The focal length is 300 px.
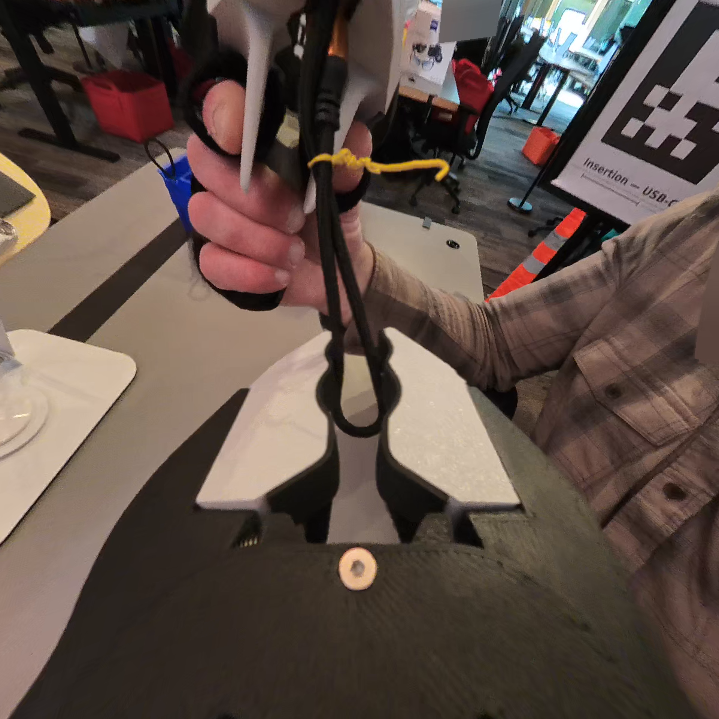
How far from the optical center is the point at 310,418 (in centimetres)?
8.2

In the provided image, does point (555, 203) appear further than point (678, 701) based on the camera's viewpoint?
Yes

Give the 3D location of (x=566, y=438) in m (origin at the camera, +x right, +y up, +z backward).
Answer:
(0.211, -0.081, -0.307)

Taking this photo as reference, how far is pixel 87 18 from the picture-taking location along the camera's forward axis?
1513mm

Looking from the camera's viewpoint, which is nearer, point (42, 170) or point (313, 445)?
point (313, 445)

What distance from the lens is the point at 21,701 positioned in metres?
0.04

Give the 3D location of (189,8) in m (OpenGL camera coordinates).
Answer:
(-0.060, 0.123, -0.106)

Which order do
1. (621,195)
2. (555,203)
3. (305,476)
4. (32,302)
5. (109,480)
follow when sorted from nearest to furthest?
(305,476), (109,480), (32,302), (621,195), (555,203)

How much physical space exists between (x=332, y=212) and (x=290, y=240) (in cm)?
7.1

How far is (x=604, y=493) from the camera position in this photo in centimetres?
26.6

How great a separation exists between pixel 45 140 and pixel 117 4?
87.6cm

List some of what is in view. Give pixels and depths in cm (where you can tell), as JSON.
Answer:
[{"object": "yellow tie", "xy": [373, 165]}, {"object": "white board", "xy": [58, 389], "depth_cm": 33.9}, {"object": "marker sign", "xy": [661, 117], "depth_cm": 43.2}, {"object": "black cable", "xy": [331, 241]}, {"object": "blue bin", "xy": [176, 182], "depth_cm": 46.5}, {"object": "grey table", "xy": [175, 350], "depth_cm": 40.4}]

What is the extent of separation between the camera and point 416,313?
0.30 metres

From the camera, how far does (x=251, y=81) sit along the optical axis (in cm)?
9.0

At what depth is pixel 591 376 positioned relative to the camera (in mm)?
299

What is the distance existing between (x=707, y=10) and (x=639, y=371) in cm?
47.5

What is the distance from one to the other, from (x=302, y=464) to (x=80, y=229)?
66.1cm

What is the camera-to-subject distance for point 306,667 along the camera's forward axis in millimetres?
40
